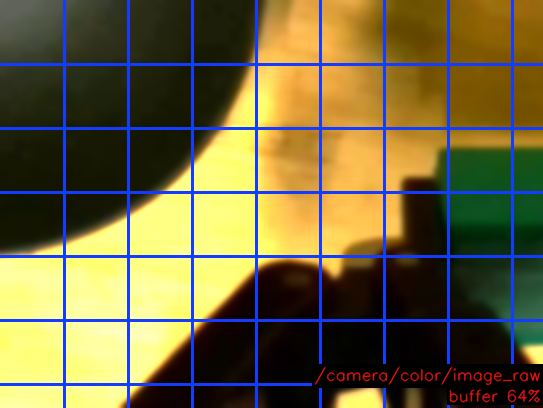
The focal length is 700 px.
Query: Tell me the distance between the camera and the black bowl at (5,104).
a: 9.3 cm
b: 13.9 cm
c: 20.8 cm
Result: c
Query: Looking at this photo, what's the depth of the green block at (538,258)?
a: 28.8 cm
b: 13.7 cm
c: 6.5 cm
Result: b
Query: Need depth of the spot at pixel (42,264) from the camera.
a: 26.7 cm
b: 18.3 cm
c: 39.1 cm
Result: a
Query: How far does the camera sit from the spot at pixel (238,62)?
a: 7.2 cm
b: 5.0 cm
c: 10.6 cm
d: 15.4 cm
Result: d
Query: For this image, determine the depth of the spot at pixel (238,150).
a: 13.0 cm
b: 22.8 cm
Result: b
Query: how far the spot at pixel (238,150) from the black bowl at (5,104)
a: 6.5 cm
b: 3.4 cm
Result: a
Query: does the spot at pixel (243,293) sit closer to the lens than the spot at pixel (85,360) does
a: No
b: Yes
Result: b
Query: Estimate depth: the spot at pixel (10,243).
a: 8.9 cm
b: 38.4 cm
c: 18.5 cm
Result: c
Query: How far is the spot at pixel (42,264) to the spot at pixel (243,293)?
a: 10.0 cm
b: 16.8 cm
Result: b
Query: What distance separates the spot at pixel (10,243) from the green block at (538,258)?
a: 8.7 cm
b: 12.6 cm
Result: b
